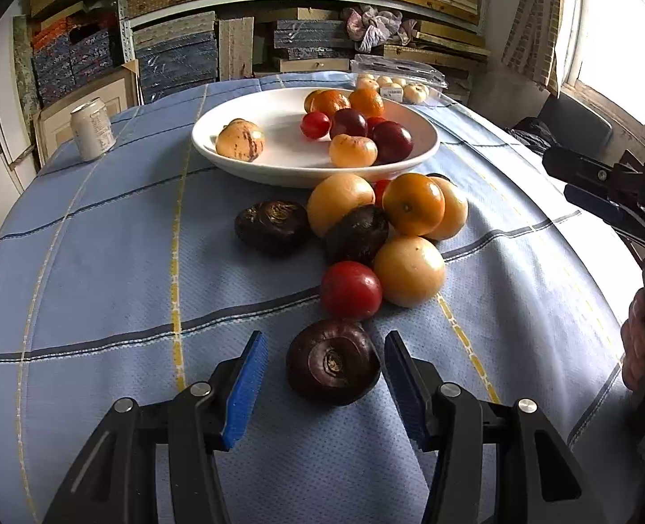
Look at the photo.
> Find the depth of the white bowl at pixel (x=255, y=167). [centimeters] A rough figure will do.
The white bowl at pixel (x=255, y=167) sits about 18cm away.
> Find the depth of the surface at (x=308, y=351). [centimeters] A rough figure will do.
The surface at (x=308, y=351) sits about 11cm away.
> Find the depth of the red tomato at pixel (x=351, y=290). [centimeters] A rough figure will do.
The red tomato at pixel (x=351, y=290) sits about 13cm away.
> Find the depth of the tablecloth at pixel (x=101, y=276). [centimeters] A rough figure will do.
The tablecloth at pixel (x=101, y=276) sits about 16cm away.
> Find the depth of the surface at (x=480, y=104). [centimeters] A rough figure will do.
The surface at (x=480, y=104) sits about 131cm away.
> Find the depth of the surface at (x=433, y=57). [centimeters] A rough figure will do.
The surface at (x=433, y=57) sits about 104cm away.
> Who is nearer to the camera, the surface at (x=531, y=200) or the surface at (x=462, y=52)?
The surface at (x=531, y=200) is closest.
> What's the camera's distance to the surface at (x=142, y=159)? [centimeters] A rough figure will do.
Its depth is about 27cm.
